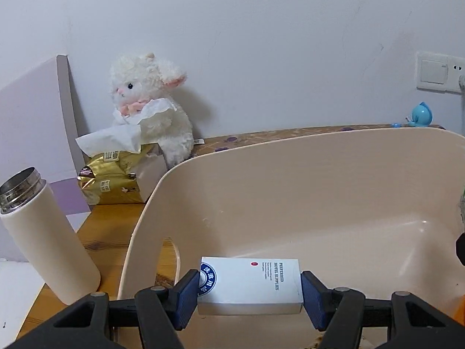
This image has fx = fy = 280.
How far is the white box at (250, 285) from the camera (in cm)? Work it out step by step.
Physical span ≈ 3.2 cm
Edge pixels: (249, 314), (251, 258)
Span in pixels = sqrt((251 - 249)^2 + (314 - 258)^2) = 56 px
Distance from the camera = focal length * physical span / span in pixels = 280 * 3.2 / 56 = 16.0 cm
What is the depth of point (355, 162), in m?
0.253
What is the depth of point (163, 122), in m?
0.456
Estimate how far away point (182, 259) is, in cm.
22.2
